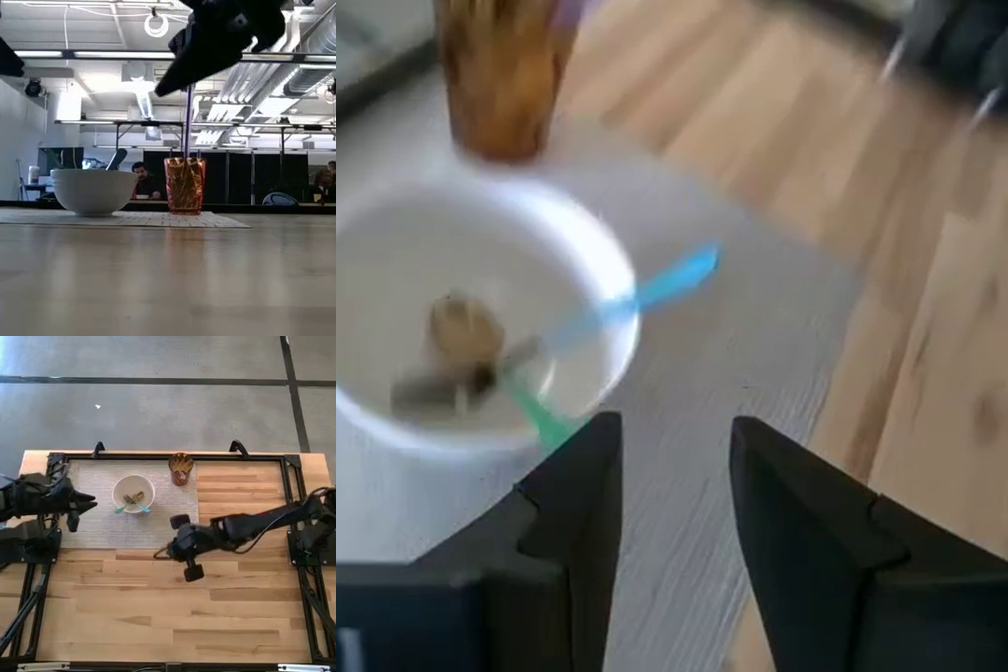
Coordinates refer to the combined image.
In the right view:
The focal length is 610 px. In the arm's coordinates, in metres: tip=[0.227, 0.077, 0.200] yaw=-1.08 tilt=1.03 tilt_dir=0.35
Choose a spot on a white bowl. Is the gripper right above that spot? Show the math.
White bowl: at (378, 289)
Where the gripper would land: (555, 664)
Offset right in the image ≈ -0.107 m
Offset up in the image ≈ 0.156 m
Image right, in the arm's axes = (cos(yaw), sin(yaw)) = (cos(-1.08), sin(-1.08)) = (0.471, -0.882)
Image up, in the arm's axes = (-sin(yaw), cos(yaw)) = (0.882, 0.471)
Move = offset right · image right + offset up · image up = -0.107 · (0.471, -0.882) + 0.156 · (0.882, 0.471) = (0.087, 0.168) m
Target = tip + move = (0.227, 0.077) + (0.087, 0.168) = (0.314, 0.245) m
Distance to move = √(0.087² + 0.168²) = 0.189 m
Lined up (within 0.02 m)? 0.189 ≥ 0.02, so no
